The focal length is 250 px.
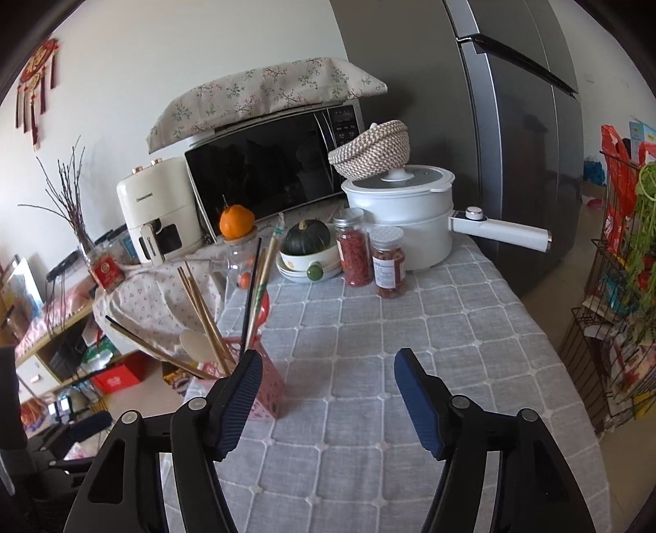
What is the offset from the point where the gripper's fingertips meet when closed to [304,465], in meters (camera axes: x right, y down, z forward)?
(-0.031, 0.171, 0.115)

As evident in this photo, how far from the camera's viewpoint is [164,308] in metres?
0.610

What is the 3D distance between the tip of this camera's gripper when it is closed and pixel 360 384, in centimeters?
22.2

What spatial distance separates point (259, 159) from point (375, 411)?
0.580 m

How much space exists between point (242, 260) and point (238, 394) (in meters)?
0.518

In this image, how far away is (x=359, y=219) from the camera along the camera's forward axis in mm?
427

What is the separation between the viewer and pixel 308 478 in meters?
0.229

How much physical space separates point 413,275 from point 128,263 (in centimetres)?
83.3

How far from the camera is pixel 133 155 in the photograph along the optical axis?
61.6cm

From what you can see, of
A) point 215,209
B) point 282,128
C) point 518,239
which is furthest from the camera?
point 215,209

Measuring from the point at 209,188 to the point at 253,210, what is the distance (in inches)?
5.17

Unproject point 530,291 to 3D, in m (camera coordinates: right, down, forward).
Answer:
(0.767, 0.011, 0.742)

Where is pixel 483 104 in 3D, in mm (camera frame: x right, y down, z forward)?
(333, -398, 361)

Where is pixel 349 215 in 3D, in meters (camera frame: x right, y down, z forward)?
(0.035, -0.130, 0.435)

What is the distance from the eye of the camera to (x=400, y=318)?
0.410 metres

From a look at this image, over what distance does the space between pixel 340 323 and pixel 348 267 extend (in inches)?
4.48

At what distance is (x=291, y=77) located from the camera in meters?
0.438

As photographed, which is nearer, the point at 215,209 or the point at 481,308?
the point at 481,308

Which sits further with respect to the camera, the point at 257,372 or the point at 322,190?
the point at 322,190

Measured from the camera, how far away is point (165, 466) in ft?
0.787

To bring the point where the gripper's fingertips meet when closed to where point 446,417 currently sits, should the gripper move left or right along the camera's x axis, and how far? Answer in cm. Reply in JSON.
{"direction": "right", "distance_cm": 3.7}

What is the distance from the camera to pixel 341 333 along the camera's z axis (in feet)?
1.352

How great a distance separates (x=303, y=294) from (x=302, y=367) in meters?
0.182

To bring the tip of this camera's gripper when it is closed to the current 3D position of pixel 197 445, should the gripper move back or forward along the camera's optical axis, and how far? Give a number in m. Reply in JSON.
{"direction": "back", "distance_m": 0.073}

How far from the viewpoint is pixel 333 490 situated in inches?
8.35

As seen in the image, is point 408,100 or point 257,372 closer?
point 257,372

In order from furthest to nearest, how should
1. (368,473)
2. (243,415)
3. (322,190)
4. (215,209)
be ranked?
(322,190) > (215,209) > (368,473) > (243,415)
